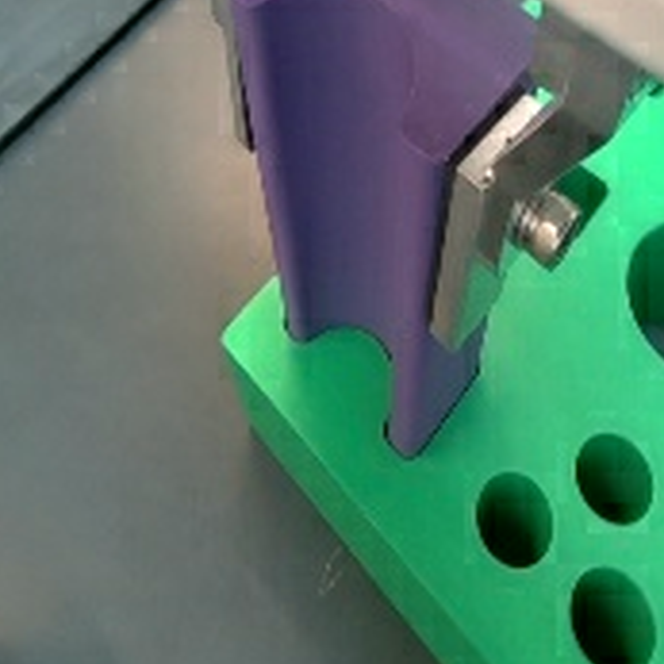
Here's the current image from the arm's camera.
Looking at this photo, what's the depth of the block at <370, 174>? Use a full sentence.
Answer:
The estimated depth of the block at <370, 174> from the camera is 15 cm.
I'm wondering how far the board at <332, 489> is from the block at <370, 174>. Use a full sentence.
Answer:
From the block at <370, 174> to the board at <332, 489> it is 8 cm.
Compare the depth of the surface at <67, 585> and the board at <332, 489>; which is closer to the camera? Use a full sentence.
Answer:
Comparing the surface at <67, 585> with the board at <332, 489>, the nearer to the camera is the board at <332, 489>.
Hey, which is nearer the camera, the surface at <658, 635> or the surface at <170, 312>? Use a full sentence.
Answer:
Between the surface at <170, 312> and the surface at <658, 635>, the nearer to the camera turns out to be the surface at <658, 635>.
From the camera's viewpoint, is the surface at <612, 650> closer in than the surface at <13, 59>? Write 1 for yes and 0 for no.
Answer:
1
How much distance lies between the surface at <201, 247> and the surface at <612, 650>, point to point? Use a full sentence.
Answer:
Measured in 3D, the distance from the surface at <201, 247> to the surface at <612, 650> is 22 cm.
